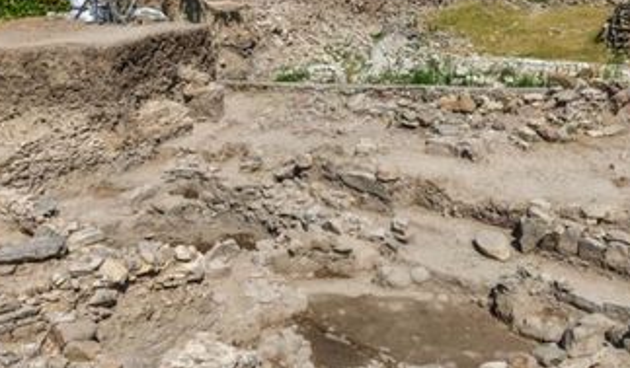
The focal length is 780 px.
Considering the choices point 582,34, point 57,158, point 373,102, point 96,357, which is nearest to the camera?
point 96,357

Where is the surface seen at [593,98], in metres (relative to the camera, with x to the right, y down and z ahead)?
(4.61, -1.41, 12.95)

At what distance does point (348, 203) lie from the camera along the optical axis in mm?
10653

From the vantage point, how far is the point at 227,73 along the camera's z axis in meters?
18.1

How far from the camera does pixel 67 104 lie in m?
11.6

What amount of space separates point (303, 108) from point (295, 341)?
714cm

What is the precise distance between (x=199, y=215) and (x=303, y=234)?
76.1 inches

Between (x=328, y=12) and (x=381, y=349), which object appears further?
(x=328, y=12)

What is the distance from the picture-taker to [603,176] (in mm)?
10832

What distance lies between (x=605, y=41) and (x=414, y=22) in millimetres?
5082

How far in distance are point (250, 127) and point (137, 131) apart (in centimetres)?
200

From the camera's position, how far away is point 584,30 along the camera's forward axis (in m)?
19.7

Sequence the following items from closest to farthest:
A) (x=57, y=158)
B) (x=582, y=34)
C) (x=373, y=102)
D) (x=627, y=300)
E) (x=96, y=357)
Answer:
(x=96, y=357), (x=627, y=300), (x=57, y=158), (x=373, y=102), (x=582, y=34)

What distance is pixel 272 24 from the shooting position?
69.2 feet

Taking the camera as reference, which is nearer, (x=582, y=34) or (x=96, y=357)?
(x=96, y=357)

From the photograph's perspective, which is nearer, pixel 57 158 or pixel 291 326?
pixel 291 326

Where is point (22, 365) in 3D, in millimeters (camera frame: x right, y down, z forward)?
(-2231, 1385, 5914)

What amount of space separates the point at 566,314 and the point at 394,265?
2028 mm

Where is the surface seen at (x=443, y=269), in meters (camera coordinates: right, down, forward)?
(1.46, 0.98, 8.84)

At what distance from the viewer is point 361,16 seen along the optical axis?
22.0m

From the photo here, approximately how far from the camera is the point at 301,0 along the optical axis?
21977 mm

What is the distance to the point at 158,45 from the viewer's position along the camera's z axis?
13.0 m

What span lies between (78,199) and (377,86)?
594cm
